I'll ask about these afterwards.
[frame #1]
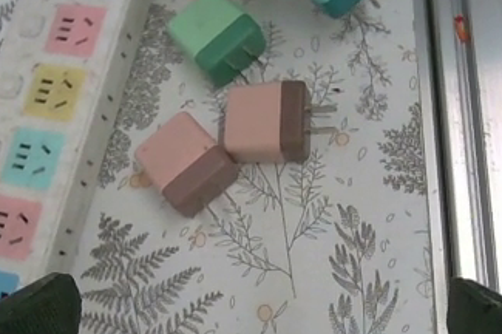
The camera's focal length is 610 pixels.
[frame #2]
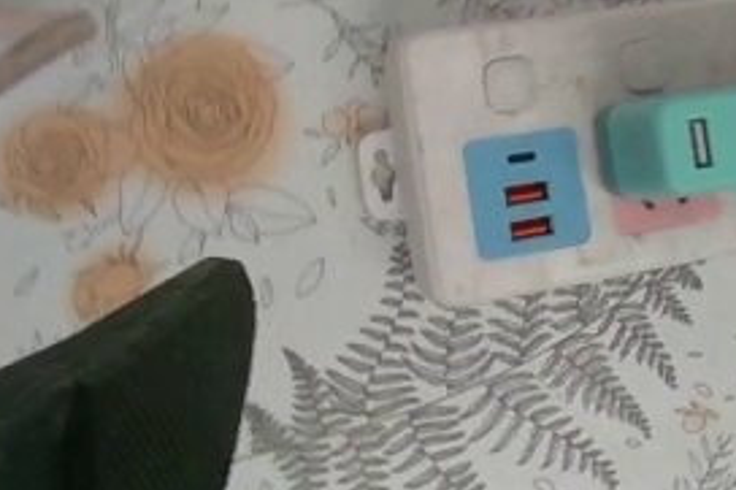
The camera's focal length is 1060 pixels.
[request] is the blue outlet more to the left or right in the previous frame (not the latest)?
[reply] Left
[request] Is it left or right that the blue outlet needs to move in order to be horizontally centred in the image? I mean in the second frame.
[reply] Left
